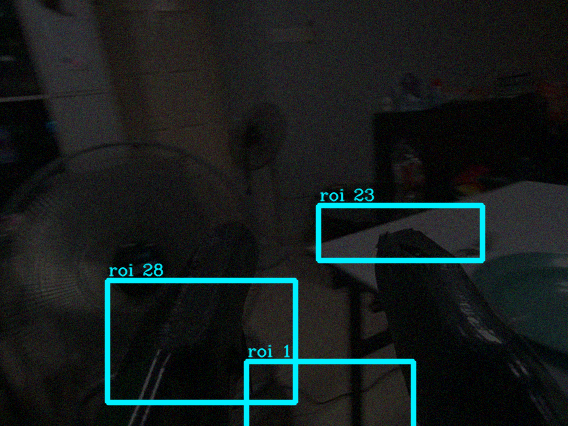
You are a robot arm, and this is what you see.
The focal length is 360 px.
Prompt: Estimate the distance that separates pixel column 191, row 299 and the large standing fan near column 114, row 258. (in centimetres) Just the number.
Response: 50.5

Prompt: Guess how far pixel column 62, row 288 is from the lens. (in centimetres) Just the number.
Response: 48.7

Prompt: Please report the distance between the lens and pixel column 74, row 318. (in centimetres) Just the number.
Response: 48.8

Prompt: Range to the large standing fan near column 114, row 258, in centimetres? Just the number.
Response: 51.3

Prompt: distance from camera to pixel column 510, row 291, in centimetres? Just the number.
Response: 45.8

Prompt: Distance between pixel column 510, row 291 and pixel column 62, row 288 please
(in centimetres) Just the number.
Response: 59.0

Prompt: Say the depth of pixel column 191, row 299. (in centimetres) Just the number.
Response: 6.6

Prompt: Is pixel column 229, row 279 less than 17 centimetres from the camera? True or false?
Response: true

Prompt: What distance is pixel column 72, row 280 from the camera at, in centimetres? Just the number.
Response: 49.3

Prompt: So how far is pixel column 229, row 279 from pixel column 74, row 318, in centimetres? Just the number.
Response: 51.8

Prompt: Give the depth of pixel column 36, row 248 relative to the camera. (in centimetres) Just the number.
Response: 48.2

